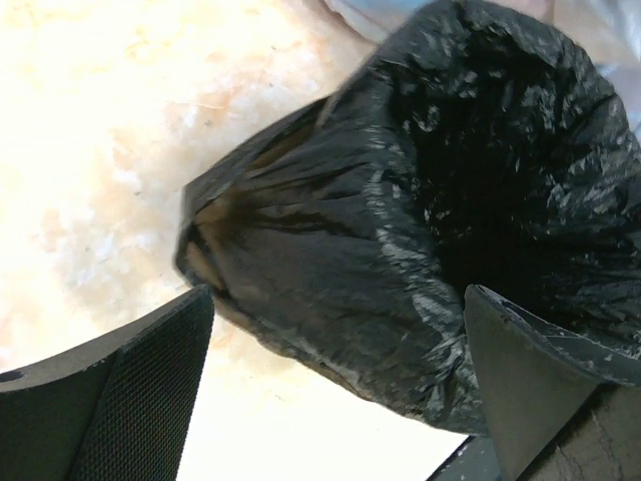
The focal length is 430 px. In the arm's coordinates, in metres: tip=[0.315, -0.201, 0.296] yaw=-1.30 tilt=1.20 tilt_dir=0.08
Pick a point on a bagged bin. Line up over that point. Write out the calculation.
Bagged bin: pixel (454, 177)
Spot straight below the gripper: (253, 323)
Error right in the image ≈ 0.182 m
Error up in the image ≈ 0.140 m
Image right, in the arm's axes = (cos(yaw), sin(yaw)) = (cos(-1.30), sin(-1.30)) = (0.267, -0.964)
Image up, in the arm's axes = (-sin(yaw), cos(yaw)) = (0.964, 0.267)
Move = error right × image right + error up × image up = 0.182 × (0.267, -0.964) + 0.140 × (0.964, 0.267) = (0.184, -0.138) m
Target = tip + move = (0.315, -0.201) + (0.184, -0.138) = (0.499, -0.339) m
Length of the move = √(0.184² + (-0.138)²) = 0.230 m
Lined up to begin with (within 0.02 m)? 0.230 ≥ 0.02, so no
